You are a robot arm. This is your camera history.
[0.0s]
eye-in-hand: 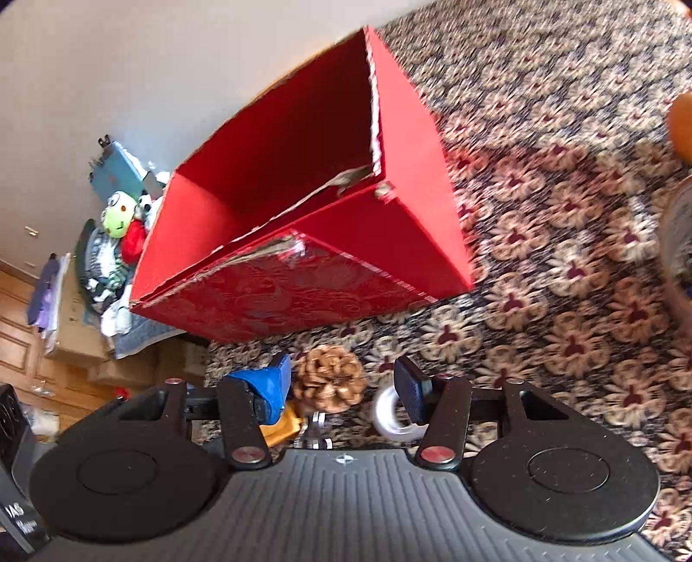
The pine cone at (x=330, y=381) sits 0.204 m from the camera.
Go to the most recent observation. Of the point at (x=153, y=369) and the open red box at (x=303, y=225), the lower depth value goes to the open red box at (x=303, y=225).
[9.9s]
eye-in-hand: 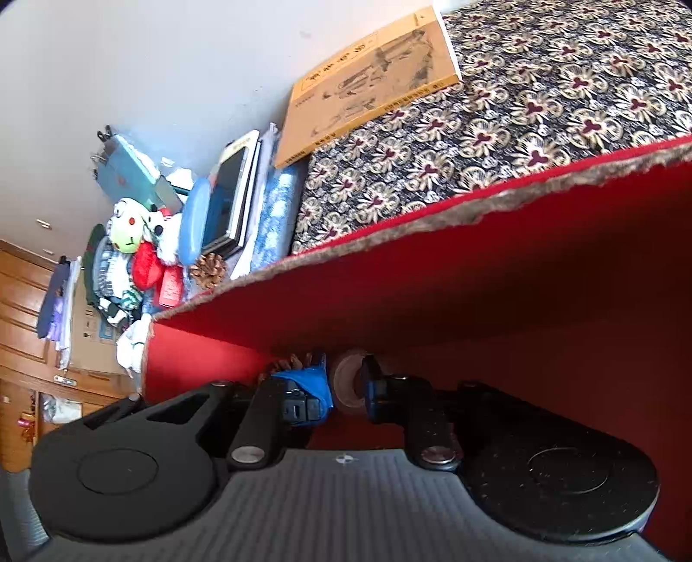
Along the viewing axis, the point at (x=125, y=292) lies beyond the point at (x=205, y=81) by 0.240 m.
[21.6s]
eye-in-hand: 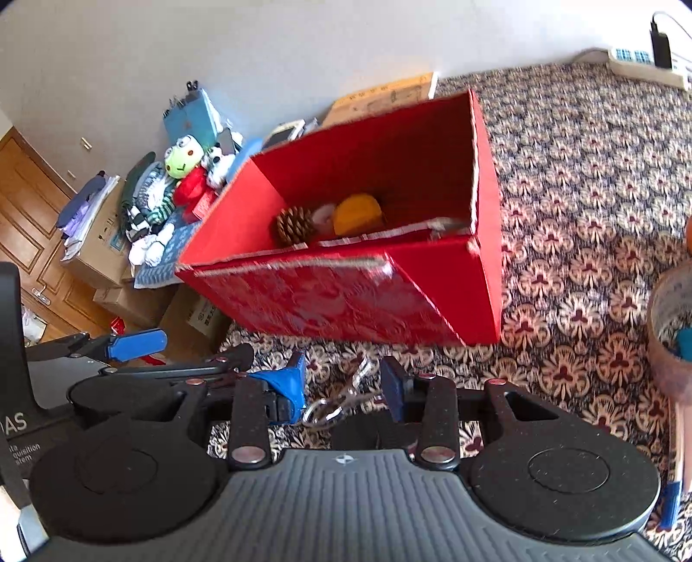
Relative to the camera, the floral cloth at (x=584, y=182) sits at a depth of 0.265 m.
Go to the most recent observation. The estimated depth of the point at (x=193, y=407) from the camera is 0.069 m.
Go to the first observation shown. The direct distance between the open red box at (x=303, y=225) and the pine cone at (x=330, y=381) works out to 0.112 m.
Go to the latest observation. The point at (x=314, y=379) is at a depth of 0.299 m.
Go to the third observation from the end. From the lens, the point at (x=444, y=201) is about 0.204 m away.
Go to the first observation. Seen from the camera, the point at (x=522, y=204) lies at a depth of 0.204 m.
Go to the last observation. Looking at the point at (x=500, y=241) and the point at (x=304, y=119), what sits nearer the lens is the point at (x=500, y=241).
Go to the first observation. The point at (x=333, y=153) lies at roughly 0.288 m from the camera.
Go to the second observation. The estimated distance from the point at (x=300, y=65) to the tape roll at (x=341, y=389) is 0.442 m.
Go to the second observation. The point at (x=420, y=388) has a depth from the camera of 0.085 m.
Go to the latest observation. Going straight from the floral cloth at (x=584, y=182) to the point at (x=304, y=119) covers 0.695 m.
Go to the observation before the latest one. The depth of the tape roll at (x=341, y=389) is 0.196 m.
